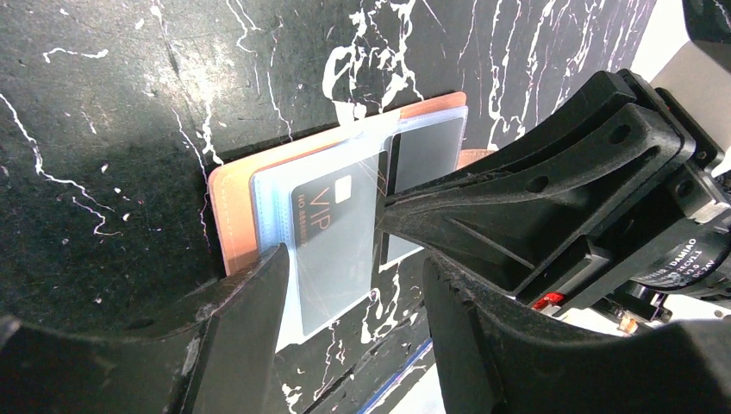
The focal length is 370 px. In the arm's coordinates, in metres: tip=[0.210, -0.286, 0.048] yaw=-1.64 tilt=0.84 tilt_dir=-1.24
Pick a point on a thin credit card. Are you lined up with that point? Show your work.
Thin credit card: pixel (336, 216)
Going straight down, the gripper lands at: (318, 233)
Error right in the picture ≈ 0.011 m
Error up in the picture ≈ 0.005 m
Picture right, in the arm's axes = (cos(yaw), sin(yaw)) = (cos(-1.64), sin(-1.64)) = (-0.069, -0.998)
Picture up, in the arm's axes = (-sin(yaw), cos(yaw)) = (0.998, -0.069)
Move = error right · picture right + error up · picture up = 0.011 · (-0.069, -0.998) + 0.005 · (0.998, -0.069) = (0.004, -0.011) m
Goal = tip + move = (0.210, -0.286) + (0.004, -0.011) = (0.214, -0.297) m
Distance to move = √(0.004² + (-0.011)²) = 0.012 m
Lined up (within 0.02 m)? 0.012 < 0.02, so yes
